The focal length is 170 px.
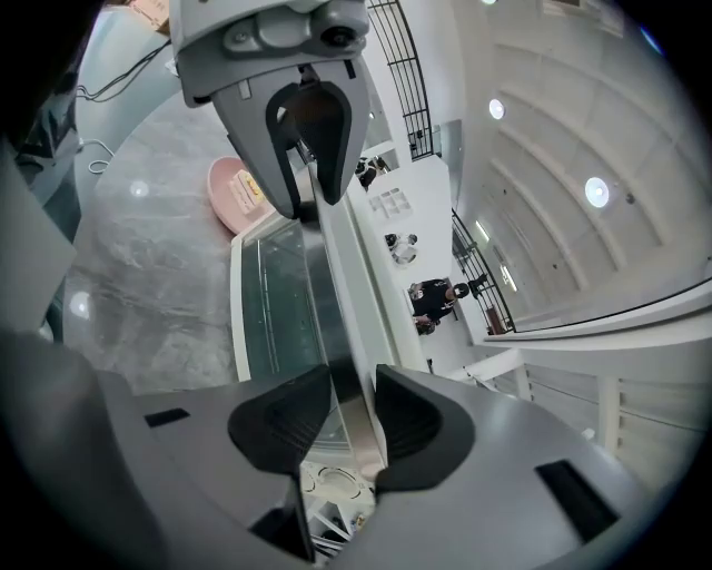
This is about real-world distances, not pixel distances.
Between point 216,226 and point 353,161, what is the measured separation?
31.0cm

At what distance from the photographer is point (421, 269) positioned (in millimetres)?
3589

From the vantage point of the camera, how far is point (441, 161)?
3.869 m

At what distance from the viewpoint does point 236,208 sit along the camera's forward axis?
31.6 centimetres

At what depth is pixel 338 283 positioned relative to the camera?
10.6 cm

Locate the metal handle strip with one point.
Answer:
(322,279)

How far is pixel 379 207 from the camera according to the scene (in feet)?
13.089

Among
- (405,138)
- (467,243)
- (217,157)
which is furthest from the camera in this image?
(467,243)

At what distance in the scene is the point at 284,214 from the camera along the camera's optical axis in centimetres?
12.4

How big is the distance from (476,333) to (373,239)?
492.4 centimetres

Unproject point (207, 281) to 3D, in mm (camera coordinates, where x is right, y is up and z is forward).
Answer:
(-245, 2, 227)

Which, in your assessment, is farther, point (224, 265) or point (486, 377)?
point (486, 377)

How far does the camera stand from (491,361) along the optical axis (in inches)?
71.92

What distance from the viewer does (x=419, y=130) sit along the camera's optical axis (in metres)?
3.739

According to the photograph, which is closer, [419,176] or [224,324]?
[224,324]

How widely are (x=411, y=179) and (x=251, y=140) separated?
492.5 cm

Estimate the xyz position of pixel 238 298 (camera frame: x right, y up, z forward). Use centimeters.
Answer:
(-18.8, -2.7, 24.0)

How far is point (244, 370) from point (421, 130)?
6.154m
